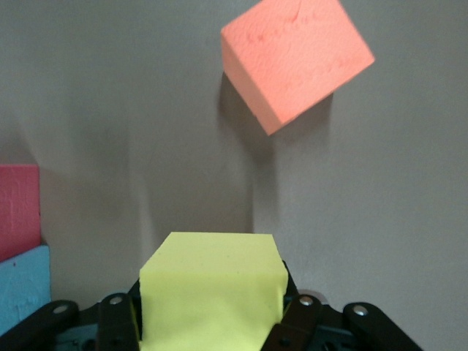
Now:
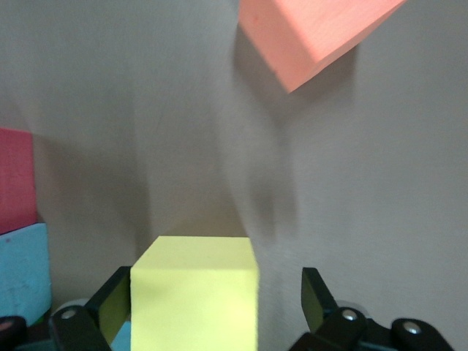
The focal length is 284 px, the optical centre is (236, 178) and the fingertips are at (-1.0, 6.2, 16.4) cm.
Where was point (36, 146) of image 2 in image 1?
[42, 178]
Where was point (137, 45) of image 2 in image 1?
[132, 91]
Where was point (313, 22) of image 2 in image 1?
[279, 89]
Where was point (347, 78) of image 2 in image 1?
[323, 122]
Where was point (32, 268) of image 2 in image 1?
[35, 286]
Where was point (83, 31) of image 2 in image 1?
[86, 78]
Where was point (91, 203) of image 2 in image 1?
[91, 225]
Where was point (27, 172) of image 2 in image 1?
[33, 201]
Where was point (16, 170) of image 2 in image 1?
[23, 200]
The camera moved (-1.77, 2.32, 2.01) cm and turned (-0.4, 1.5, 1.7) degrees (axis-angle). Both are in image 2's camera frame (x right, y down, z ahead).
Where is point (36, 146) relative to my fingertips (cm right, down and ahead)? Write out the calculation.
Same point in image 1: (42, 178)
Lens distortion: small
Without the rotation = (42, 178) rotated by (0.4, -1.5, -1.7) degrees = (31, 182)
Parallax in y = 182 − 146 = 36 px
Pixels from centre = 182 − 178 = 4 px
Depth = (focal length × move down − pixels from centre × move ahead) / parallax = (284 × 2.32 − 4 × 2.01) / 36 = (658.88 − 8.04) / 36 = 650.84 / 36 = 18.1 cm
Right of the camera ≈ -12.9 cm
Down from the camera ≈ -2.1 cm
From the fingertips = (right, down, depth) − fingertips = (-12.9, -2.1, 18.1) − (-1.0, 6.2, 16.4) = (-11.9, -8.3, 1.7) cm
If I closed now, would that point be between the fingertips? no
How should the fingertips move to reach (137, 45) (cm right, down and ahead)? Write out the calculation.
Same point in image 1: (132, 91)
Lens distortion: small
Without the rotation = (132, 91) rotated by (0.4, -1.5, -1.7) degrees = (121, 91)
Parallax in y = 91 − 45 = 46 px
Pixels from centre = 91 − 178 = -87 px
Depth = (focal length × move down − pixels from centre × move ahead) / parallax = (284 × 2.32 − (-87) × 2.01) / 46 = (658.88 − (-174.87)) / 46 = 833.75 / 46 = 18.1 cm
Right of the camera ≈ -6.4 cm
Down from the camera ≈ -8.6 cm
From the fingertips = (right, down, depth) − fingertips = (-6.4, -8.6, 18.1) − (-1.0, 6.2, 16.4) = (-5.4, -14.8, 1.7) cm
If I closed now, would that point be between the fingertips? no
